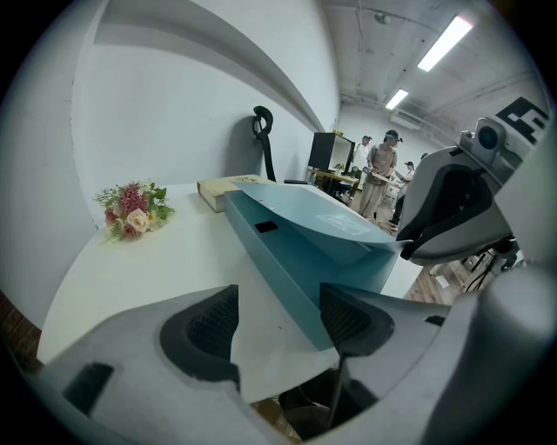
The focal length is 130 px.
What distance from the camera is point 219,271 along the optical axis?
0.175m

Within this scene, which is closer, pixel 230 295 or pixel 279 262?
pixel 230 295

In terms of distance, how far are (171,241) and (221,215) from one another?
0.126 meters

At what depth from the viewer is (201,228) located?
251 mm

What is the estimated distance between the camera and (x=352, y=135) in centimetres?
406.8

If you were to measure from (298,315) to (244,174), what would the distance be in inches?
41.77

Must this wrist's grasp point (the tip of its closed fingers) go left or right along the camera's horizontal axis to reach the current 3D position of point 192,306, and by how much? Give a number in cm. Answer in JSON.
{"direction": "left", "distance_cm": 5.1}

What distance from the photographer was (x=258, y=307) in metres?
0.141

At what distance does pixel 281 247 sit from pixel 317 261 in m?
0.045

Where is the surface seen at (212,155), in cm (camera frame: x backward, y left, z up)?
(-67.3, 38.3, 38.1)

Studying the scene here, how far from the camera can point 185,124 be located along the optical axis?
0.449 meters

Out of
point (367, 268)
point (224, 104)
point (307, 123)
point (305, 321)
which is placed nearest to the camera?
point (305, 321)

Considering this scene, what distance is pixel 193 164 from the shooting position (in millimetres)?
588

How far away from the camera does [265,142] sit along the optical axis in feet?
2.145

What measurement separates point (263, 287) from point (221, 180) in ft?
1.168

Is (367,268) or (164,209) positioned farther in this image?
(164,209)

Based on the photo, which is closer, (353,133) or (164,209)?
(164,209)

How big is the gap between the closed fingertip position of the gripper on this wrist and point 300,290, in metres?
0.018

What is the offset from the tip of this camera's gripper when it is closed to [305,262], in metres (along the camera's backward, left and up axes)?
(-0.032, -0.023, 0.006)

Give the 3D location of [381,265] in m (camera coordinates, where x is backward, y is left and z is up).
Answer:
(-0.148, -0.143, -0.063)

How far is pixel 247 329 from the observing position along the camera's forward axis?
11.6 cm

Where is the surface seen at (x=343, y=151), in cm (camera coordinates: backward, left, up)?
(-158.6, -89.9, 95.2)

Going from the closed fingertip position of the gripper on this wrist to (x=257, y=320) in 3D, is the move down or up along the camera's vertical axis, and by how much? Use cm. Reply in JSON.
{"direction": "down", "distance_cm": 6.2}

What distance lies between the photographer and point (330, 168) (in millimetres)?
1593

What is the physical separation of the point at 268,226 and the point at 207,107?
0.749m

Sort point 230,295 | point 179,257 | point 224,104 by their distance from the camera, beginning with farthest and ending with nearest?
point 224,104, point 179,257, point 230,295

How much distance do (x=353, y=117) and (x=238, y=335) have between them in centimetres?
615.8
